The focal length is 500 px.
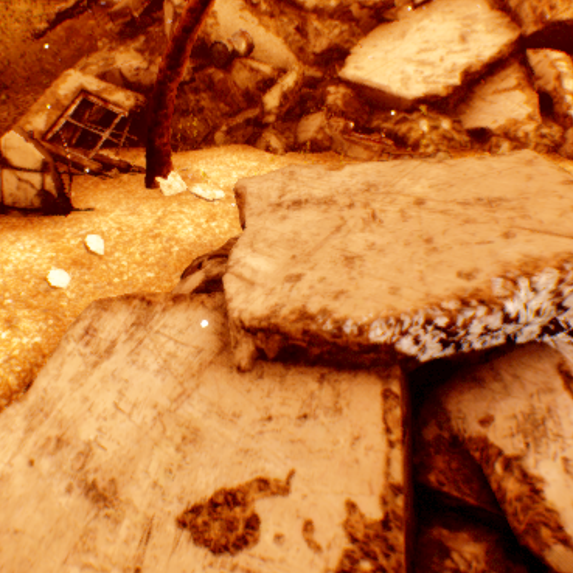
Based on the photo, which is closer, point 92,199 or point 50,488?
point 50,488

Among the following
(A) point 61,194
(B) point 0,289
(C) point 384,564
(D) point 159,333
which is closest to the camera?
(C) point 384,564

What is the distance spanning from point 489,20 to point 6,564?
11556mm

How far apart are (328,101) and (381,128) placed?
1281 mm

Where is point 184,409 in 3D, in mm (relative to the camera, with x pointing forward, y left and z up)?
(3665, 758, -866)

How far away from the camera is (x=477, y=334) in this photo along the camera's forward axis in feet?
11.2

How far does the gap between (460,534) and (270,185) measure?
10.3 ft

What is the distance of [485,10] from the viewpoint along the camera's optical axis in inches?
410

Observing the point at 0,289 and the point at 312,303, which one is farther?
the point at 0,289

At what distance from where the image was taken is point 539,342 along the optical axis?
369 centimetres

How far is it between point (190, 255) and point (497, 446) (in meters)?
3.98

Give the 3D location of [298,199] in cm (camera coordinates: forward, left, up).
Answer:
(464, -10, 83)

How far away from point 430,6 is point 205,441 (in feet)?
36.3

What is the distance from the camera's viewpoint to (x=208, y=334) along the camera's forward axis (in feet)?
13.0

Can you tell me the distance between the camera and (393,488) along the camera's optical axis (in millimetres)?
3136

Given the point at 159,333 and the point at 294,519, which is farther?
the point at 159,333

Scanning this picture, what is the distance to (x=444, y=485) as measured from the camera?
346 cm

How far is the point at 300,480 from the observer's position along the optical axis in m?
3.25

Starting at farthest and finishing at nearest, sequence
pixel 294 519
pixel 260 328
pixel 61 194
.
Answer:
pixel 61 194, pixel 260 328, pixel 294 519

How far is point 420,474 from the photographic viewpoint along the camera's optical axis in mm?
3520

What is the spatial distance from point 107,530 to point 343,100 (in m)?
8.63

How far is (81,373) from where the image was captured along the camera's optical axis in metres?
4.03

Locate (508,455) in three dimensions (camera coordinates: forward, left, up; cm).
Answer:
(337, -129, -98)
